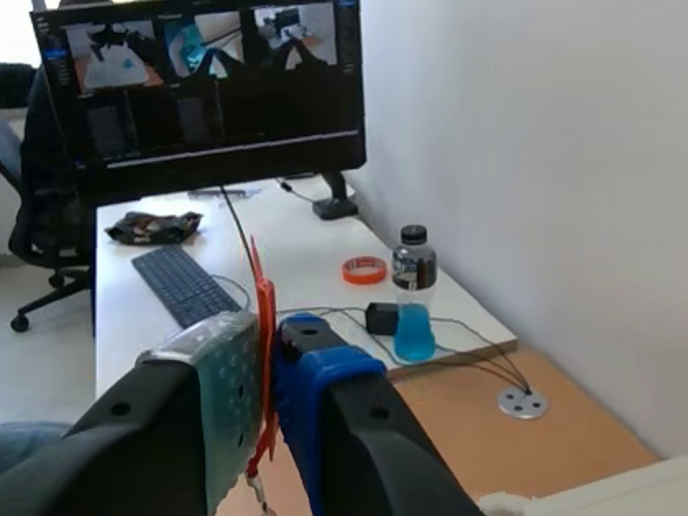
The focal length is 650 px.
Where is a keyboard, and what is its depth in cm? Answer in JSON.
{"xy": [188, 293], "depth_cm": 128.8}
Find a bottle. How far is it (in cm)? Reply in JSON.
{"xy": [414, 265], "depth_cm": 97.1}
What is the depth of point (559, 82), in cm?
89.1
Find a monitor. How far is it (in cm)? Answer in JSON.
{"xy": [184, 92], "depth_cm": 125.2}
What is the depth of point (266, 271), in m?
1.369
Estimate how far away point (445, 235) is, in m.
1.332
